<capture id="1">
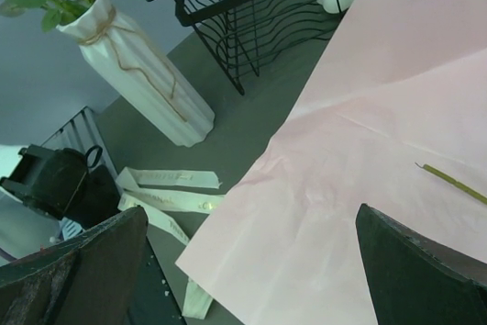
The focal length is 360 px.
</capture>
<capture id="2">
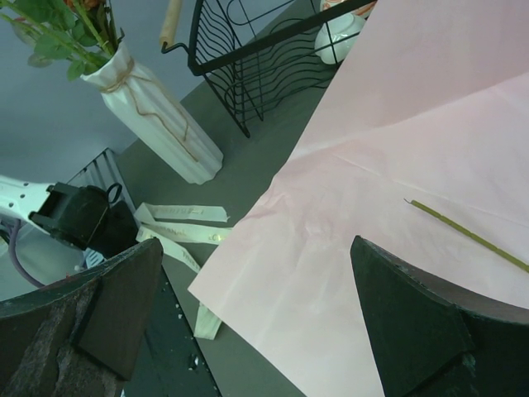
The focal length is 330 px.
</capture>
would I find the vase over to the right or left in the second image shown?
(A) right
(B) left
(B) left
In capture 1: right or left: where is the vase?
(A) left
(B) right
(A) left
